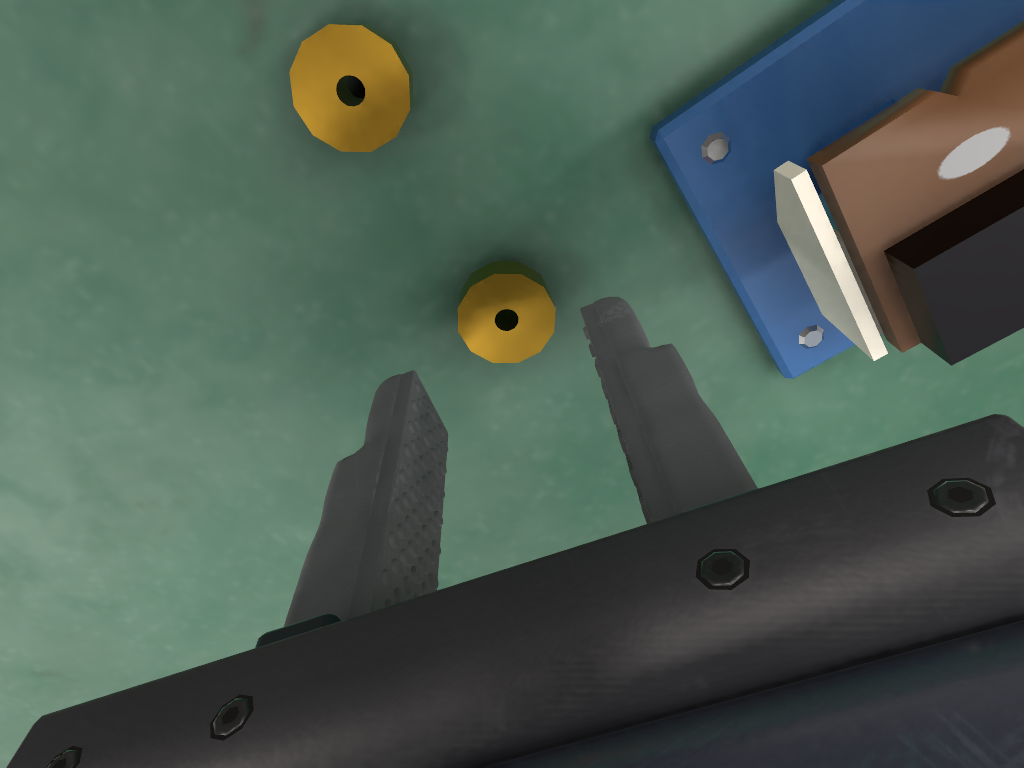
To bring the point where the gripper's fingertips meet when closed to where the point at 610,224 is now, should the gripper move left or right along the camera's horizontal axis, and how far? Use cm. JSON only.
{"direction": "right", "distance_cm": 2.8}

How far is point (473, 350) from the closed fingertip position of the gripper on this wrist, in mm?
35

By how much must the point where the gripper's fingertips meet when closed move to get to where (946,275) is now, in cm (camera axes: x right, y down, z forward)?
(7.8, -1.7, -3.8)

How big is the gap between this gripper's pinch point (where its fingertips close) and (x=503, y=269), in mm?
38

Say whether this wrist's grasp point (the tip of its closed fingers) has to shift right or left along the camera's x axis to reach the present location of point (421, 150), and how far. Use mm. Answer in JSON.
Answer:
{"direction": "left", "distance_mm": 24}

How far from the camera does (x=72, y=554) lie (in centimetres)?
23.9

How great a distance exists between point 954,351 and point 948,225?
0.078 ft

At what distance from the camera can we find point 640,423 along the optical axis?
10.4 centimetres

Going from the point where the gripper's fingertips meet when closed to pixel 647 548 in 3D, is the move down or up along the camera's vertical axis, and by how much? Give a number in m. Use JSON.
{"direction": "down", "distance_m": 0.019}

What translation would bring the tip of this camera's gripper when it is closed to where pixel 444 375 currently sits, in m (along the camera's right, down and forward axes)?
(-0.021, 0.000, 0.054)

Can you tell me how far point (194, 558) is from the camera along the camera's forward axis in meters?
0.243

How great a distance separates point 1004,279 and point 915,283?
15mm

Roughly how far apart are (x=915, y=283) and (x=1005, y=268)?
15mm

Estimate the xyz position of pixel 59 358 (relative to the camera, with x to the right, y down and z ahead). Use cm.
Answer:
(-13.7, -0.8, 20.0)

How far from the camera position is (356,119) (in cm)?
15.7

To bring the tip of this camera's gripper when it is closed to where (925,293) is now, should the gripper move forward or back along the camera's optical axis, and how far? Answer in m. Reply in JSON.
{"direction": "back", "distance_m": 0.036}

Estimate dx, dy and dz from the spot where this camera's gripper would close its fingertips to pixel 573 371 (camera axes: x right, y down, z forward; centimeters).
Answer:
(2.0, -0.2, 5.5)

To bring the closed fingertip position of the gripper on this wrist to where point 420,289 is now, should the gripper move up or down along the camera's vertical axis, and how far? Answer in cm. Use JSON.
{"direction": "up", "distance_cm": 2.5}

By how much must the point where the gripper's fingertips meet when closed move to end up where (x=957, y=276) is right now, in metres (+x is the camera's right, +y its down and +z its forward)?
(0.080, -0.017, -0.038)

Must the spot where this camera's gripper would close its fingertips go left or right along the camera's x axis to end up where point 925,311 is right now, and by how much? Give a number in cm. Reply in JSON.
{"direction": "right", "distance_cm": 7.8}
